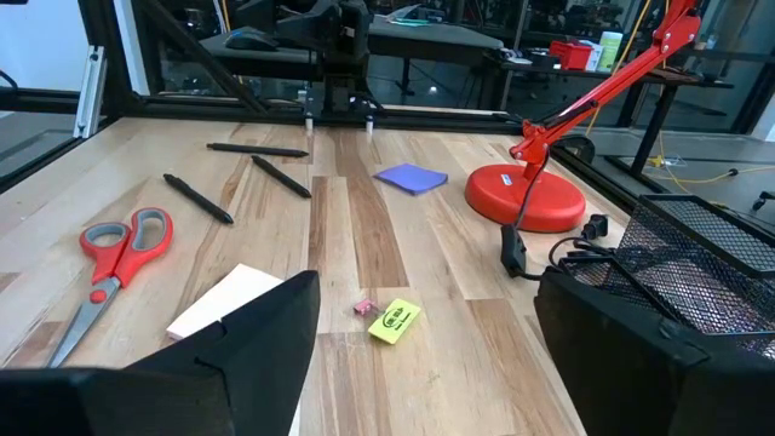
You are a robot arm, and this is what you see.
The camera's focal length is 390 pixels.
If the scissors at (119, 258) slid a bit leftward in the camera's view, would the room between it and the gripper become larger or smaller?
Answer:
Larger.
If the gripper needs to reach the scissors at (119, 258), does it go right or left from the camera's viewpoint?
Answer:
Left.
Cropping away the half of the image without the pen at (182, 187), which half would be kept, right or left?
Answer:
Left.
